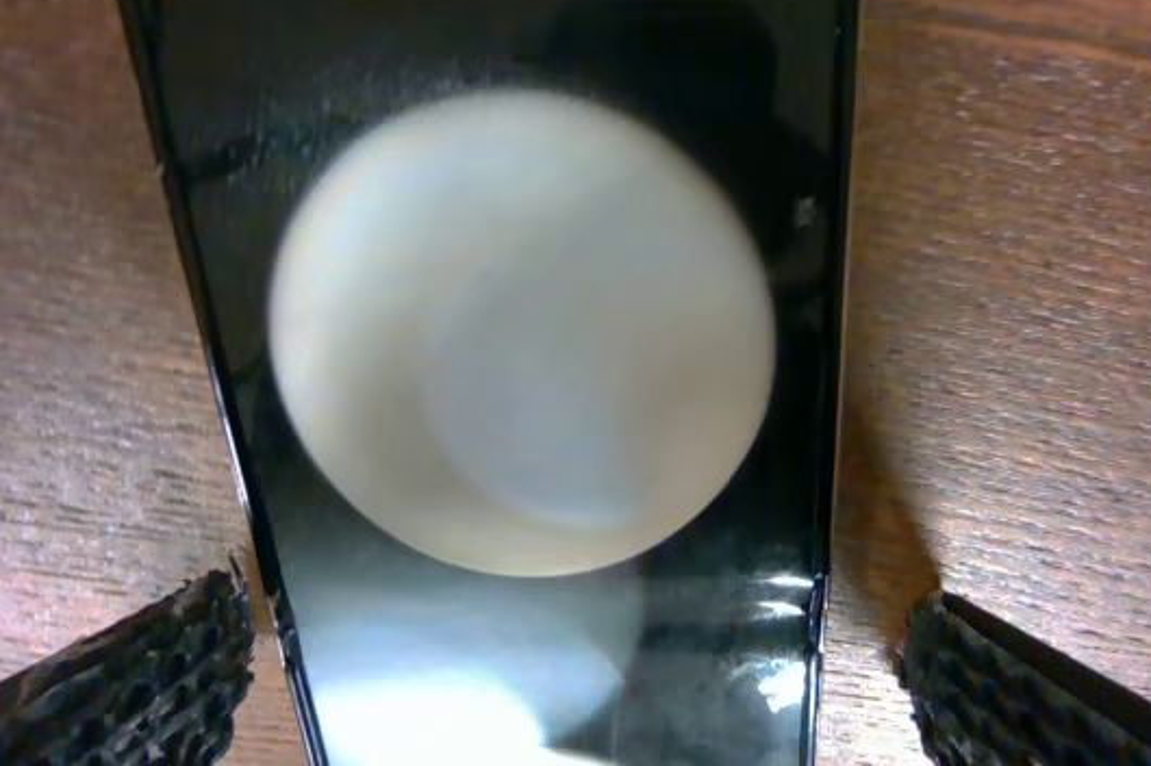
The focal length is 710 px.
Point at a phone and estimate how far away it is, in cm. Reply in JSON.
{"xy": [641, 660], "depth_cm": 9.8}
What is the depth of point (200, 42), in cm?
7.7
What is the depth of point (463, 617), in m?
0.097
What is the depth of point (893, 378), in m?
0.088
